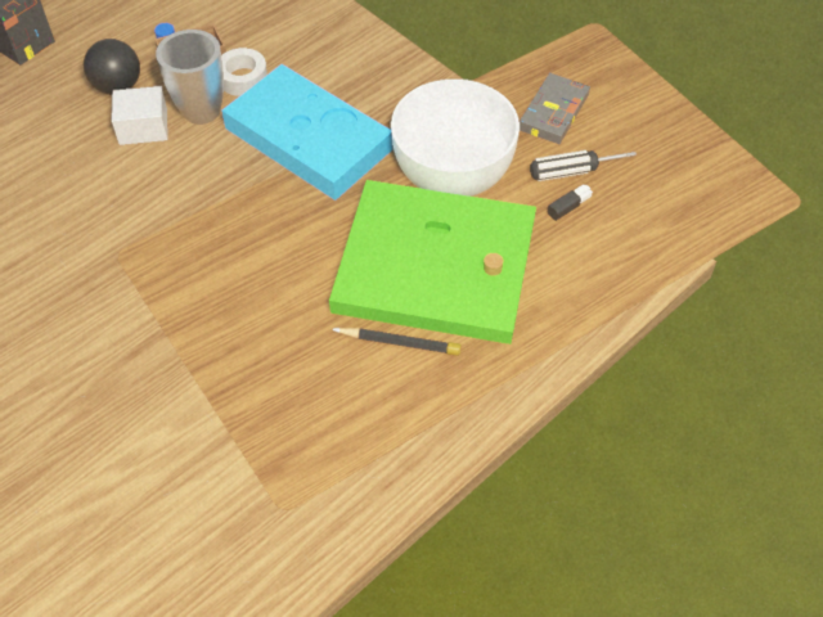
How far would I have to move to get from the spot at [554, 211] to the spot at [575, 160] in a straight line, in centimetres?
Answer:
6.2 cm.
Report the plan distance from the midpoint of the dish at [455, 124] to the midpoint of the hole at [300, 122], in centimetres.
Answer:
15.3 cm.
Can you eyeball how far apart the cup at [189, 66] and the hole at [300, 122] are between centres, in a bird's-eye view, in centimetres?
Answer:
11.5 cm.
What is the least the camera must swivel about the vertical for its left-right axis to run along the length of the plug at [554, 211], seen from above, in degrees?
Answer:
38 degrees.
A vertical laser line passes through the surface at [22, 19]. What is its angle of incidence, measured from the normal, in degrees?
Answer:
90 degrees.
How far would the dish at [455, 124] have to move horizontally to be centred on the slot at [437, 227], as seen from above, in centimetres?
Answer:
10.7 cm.
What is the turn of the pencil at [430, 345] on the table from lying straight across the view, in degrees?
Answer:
11 degrees.
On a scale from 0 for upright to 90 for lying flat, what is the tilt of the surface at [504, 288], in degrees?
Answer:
90 degrees.
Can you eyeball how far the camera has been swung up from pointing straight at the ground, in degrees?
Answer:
35 degrees.
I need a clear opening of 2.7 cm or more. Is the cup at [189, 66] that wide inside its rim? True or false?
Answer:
True.
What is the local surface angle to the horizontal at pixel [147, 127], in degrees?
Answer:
90 degrees.
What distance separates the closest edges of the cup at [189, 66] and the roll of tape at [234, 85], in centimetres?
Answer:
1.1 cm.
